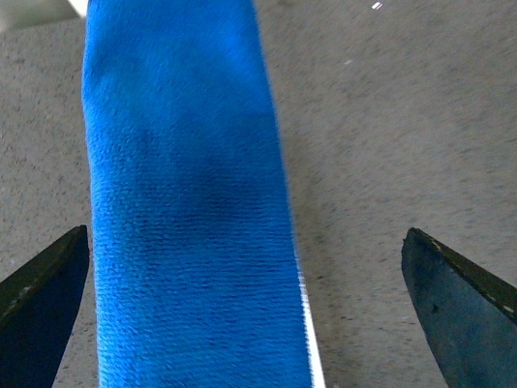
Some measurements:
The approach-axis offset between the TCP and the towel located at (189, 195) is 6.3 centimeters.
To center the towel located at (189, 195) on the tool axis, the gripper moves 1.6 centimeters to the left and 2.9 centimeters down.
